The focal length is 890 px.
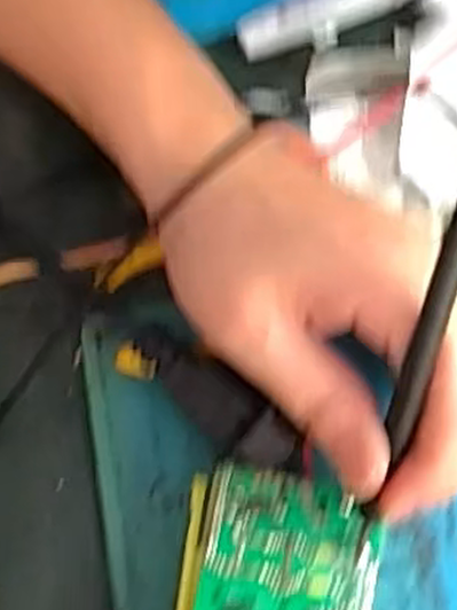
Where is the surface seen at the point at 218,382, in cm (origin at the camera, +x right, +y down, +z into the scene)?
(-0.4, 2.6, 29.5)

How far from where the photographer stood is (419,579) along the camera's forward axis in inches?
12.30

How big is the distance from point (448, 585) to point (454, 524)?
0.02 metres

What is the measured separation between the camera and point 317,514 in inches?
11.41

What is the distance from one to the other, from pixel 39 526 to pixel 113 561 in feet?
0.10

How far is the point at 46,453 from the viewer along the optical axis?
1.024 ft

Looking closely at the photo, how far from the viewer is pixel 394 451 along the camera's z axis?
0.26 metres

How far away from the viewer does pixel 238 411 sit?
0.29 metres

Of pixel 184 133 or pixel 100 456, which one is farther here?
pixel 100 456

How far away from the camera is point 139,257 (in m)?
0.32

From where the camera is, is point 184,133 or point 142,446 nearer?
point 184,133

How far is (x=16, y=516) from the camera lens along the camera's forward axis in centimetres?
30.6

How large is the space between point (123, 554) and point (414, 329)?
0.13 meters

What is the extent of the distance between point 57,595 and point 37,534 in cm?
2.2

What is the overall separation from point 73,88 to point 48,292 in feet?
0.25

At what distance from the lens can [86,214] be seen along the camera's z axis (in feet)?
1.11

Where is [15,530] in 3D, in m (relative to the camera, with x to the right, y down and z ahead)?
(-0.075, 0.079, 0.305)

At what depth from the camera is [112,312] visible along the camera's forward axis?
32.3cm

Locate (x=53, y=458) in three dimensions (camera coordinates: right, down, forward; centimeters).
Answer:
(-6.3, 5.5, 31.2)

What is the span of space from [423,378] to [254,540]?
0.265 feet
